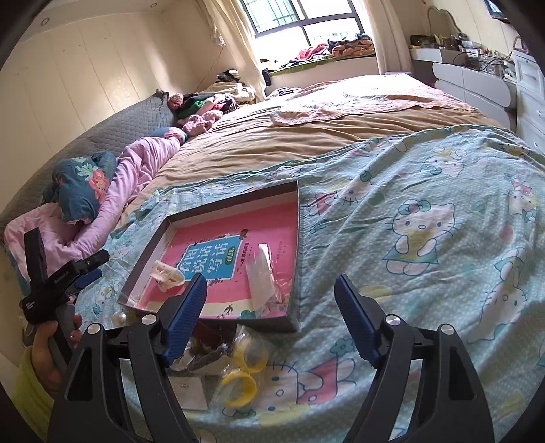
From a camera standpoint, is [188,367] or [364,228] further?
[364,228]

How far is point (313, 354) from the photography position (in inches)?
6.59

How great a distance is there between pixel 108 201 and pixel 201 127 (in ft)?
3.164

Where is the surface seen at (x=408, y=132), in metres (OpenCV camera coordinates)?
(0.333, -0.221, 0.389)

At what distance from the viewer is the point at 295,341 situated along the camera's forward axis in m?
0.184

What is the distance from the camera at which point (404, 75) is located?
38.48 inches

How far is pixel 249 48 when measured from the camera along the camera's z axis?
6.220ft

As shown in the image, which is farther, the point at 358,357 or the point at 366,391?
the point at 358,357

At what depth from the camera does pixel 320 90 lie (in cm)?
117.5

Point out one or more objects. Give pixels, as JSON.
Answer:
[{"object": "clear packet", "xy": [261, 276]}]

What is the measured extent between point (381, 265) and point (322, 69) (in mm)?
2782

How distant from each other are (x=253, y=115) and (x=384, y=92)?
781 millimetres

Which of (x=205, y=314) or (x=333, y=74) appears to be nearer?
(x=205, y=314)

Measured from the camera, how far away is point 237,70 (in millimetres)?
2131

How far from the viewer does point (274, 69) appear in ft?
7.421

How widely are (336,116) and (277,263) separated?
574 millimetres

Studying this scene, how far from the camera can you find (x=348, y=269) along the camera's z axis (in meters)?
0.221

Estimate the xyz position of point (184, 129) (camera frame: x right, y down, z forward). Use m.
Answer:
(-0.708, -0.779, 1.486)
